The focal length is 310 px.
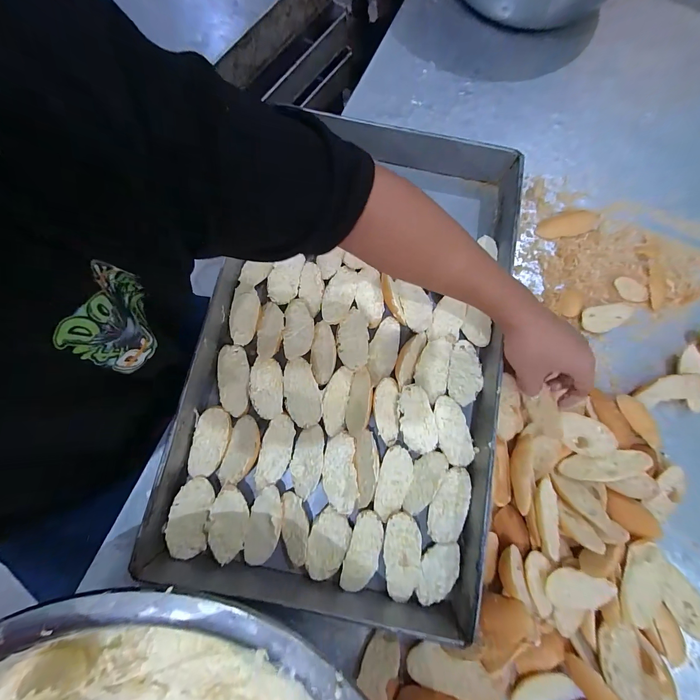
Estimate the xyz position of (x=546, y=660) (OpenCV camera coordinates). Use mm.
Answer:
(224, 354, 356)

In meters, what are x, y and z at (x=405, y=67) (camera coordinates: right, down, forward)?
(0.093, -0.475, 0.525)

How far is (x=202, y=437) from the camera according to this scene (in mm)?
393

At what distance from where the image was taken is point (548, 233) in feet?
1.56

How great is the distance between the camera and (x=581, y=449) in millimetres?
385

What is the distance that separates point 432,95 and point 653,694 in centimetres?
82.6

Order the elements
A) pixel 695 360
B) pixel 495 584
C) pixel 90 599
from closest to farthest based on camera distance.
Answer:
pixel 90 599, pixel 495 584, pixel 695 360

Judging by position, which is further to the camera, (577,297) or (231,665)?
(577,297)

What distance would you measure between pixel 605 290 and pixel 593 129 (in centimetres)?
27.3

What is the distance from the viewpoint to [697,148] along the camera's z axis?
50.8 cm

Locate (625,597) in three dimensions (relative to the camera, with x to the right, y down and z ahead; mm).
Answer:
(303, 272, 343)

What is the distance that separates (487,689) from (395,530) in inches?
7.53

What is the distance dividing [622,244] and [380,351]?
0.40 m

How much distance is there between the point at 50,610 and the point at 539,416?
0.49 m

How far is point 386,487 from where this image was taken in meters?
0.38

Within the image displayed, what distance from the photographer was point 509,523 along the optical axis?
0.36m

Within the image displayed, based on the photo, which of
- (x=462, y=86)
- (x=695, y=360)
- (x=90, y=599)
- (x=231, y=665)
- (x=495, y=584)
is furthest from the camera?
(x=462, y=86)

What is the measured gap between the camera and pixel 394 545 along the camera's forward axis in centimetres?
36.7

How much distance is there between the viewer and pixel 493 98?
51.2cm

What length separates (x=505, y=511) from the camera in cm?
36.8

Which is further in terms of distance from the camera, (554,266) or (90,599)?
(554,266)

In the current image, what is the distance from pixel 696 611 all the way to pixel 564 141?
65.4 cm

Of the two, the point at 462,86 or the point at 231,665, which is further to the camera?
the point at 462,86
